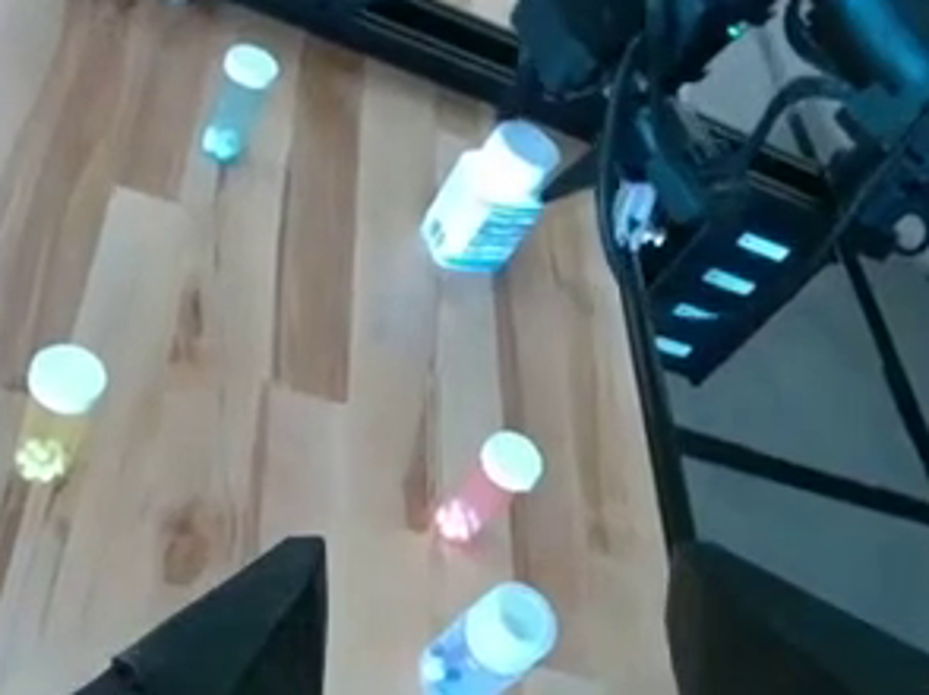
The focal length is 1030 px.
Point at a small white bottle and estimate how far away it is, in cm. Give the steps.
Location: (485, 213)
Edge pixels: (451, 266), (534, 127)
Size in pixels = √((534 - 451)² + (266 - 127)²) = 162 px
Physical size ≈ 8.9 cm
Depth = focal length × physical size / size in pixels = 1030 × 8.9 / 162 = 56.6 cm
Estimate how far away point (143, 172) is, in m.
0.53
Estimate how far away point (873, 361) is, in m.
2.36
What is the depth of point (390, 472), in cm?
48.8
